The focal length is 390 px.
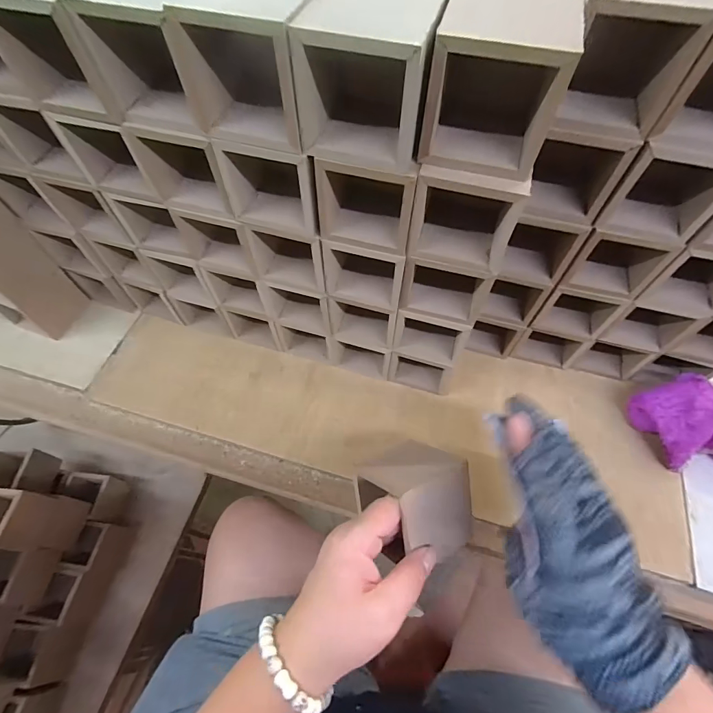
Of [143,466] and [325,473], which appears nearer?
[325,473]

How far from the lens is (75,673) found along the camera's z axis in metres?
0.511

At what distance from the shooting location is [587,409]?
413mm

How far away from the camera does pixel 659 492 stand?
14.45 inches

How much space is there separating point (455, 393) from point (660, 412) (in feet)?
0.619

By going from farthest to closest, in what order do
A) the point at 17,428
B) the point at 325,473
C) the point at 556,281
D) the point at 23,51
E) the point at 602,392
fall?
the point at 17,428
the point at 602,392
the point at 325,473
the point at 556,281
the point at 23,51

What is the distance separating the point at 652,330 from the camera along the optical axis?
380mm

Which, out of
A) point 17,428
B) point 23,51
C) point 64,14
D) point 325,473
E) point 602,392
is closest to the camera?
point 64,14

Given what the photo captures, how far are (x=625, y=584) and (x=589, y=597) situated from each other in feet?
0.077

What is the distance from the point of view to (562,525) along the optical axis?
0.206 meters

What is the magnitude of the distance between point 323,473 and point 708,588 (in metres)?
0.338

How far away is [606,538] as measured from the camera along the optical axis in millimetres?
206

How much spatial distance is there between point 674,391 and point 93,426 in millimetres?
588

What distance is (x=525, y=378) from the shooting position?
16.92 inches

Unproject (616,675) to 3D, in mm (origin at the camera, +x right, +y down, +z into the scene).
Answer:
(129, 159, 194)

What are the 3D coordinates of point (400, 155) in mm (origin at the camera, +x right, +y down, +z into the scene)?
(24, -109, 211)

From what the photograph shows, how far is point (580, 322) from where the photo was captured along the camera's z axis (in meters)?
0.391

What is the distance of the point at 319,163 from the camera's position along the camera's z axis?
0.746ft

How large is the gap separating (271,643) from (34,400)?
38.7 centimetres

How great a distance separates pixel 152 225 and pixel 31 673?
54.8 centimetres

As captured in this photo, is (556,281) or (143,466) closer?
(556,281)

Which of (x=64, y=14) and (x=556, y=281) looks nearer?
(x=64, y=14)

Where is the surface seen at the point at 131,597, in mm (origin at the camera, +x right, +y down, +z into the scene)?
(-318, 340, 553)
